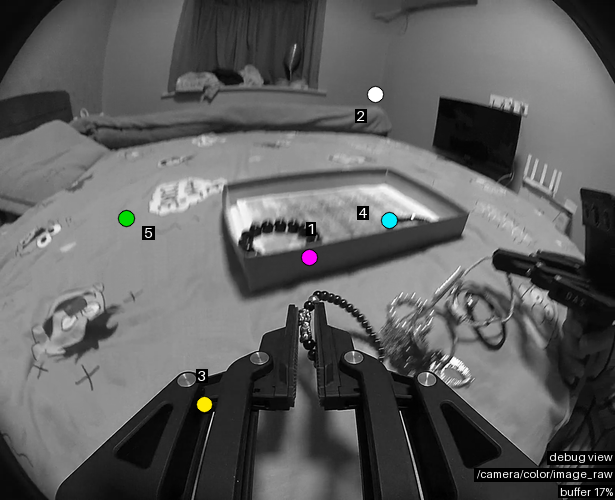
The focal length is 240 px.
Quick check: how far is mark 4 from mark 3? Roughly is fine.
30 cm

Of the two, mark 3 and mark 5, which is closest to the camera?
mark 3

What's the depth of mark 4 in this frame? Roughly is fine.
30 cm

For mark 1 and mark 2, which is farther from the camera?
mark 2

